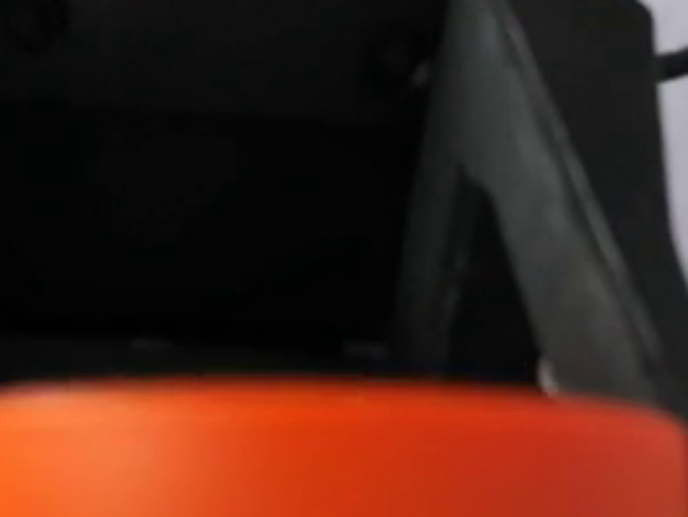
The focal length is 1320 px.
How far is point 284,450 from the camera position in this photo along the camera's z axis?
6.1 cm

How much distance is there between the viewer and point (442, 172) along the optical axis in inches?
5.72

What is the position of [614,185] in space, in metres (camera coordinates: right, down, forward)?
(0.023, -0.006, 0.113)

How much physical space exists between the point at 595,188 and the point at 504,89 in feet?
0.067

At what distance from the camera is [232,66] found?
0.466 feet

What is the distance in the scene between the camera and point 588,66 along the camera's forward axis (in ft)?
0.421

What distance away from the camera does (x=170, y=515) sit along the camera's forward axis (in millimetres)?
61

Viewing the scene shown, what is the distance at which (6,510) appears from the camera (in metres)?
0.064

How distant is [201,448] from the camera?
0.061 m

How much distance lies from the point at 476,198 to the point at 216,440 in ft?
0.255

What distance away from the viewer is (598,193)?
4.38 inches

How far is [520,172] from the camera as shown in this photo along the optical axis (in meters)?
0.122

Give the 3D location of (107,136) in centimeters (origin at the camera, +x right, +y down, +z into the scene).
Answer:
(-2.6, -1.4, 14.6)

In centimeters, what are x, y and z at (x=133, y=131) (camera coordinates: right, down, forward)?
(-2.3, -1.4, 14.6)
